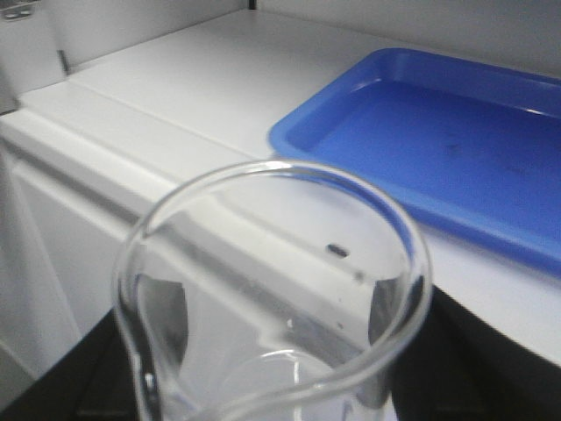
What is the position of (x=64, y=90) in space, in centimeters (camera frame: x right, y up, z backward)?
(-22.2, 10.8, -45.3)

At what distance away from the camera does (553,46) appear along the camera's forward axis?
51.8 cm

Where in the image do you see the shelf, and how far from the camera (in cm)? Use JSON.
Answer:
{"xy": [176, 88], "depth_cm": 47.1}

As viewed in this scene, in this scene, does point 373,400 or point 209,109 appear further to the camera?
point 209,109

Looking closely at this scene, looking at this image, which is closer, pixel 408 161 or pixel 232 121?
pixel 408 161

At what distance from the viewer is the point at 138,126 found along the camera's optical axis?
405 millimetres

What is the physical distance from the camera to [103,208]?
396 mm

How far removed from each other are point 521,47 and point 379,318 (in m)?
0.558

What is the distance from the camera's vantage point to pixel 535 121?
42.3cm

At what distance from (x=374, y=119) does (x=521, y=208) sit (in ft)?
0.506

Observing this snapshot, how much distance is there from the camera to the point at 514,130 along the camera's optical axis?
0.411 metres

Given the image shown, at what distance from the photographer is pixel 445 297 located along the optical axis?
9.4 cm

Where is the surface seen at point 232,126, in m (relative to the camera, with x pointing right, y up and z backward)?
(-0.044, 0.065, -0.408)

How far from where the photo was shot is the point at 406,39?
0.608 meters

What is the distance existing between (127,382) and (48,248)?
1.580ft

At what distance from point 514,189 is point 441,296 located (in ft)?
0.953

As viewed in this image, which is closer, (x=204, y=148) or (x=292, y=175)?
(x=292, y=175)

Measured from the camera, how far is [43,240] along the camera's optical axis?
0.498 m
